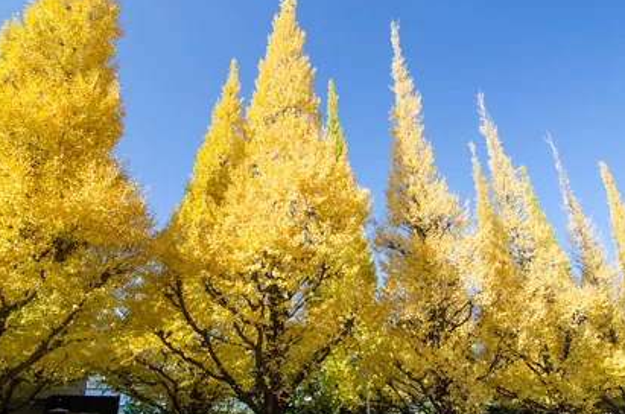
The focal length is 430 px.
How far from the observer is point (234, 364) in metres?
13.9

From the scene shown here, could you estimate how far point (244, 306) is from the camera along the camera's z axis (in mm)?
11960

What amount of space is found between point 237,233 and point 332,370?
10317 millimetres

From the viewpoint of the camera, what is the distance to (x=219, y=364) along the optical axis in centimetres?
1206

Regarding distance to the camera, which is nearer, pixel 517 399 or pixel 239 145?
pixel 239 145

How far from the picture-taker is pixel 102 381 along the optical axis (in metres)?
17.7

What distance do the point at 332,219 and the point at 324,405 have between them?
12.8 meters

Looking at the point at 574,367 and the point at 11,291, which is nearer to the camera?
the point at 11,291

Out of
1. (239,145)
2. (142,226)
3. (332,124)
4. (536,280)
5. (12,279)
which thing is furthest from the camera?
(332,124)

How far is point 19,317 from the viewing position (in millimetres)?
10115

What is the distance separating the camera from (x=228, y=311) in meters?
11.6

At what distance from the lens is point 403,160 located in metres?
19.2

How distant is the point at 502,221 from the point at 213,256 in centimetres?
1778

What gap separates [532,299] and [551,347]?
3051 millimetres

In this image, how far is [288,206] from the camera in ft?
41.5

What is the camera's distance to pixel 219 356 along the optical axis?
1346 cm

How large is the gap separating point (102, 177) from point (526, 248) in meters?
21.2

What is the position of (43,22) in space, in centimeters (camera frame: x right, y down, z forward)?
(-748, -513, 1239)

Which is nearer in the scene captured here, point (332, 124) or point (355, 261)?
point (355, 261)

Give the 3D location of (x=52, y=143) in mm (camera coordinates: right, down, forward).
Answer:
(-6416, -1548, 10871)

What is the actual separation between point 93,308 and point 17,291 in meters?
1.75

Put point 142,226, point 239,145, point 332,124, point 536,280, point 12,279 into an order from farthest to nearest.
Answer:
point 332,124, point 536,280, point 239,145, point 142,226, point 12,279

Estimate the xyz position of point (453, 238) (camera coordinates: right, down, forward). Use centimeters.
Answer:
(585, 130, 1761)
